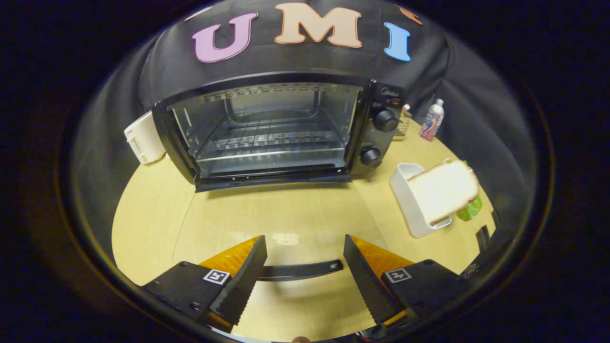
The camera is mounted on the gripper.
(1) Give me the direct distance from pixel (230, 235) to pixel (198, 163). Measure in inches. No need to be exact.
Solution: 5 inches
(2) distance from camera to pixel (393, 164)? Measure in inches. No need to be exact.
Solution: 13 inches
(3) Give me the depth of pixel (242, 106). Measure in inches. No need to be exact.
Solution: 13 inches
